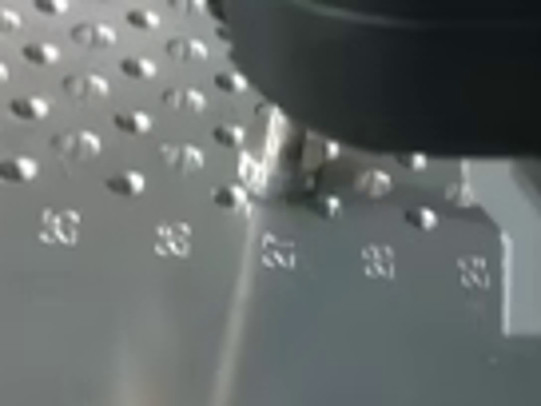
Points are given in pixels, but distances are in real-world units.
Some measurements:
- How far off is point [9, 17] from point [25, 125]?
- approximately 1.6 inches
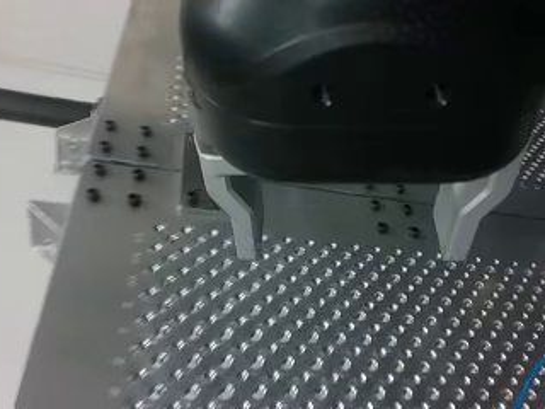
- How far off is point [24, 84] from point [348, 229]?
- approximately 14.3 inches
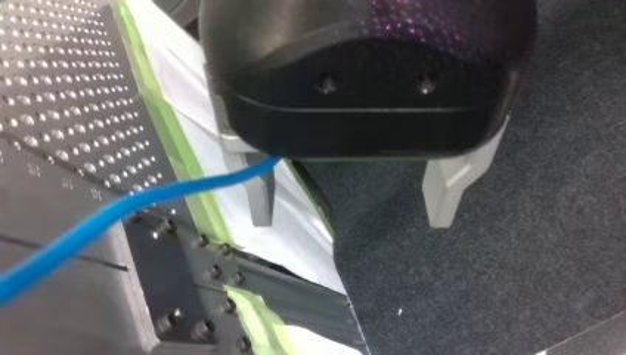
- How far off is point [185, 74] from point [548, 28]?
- approximately 21.4 inches
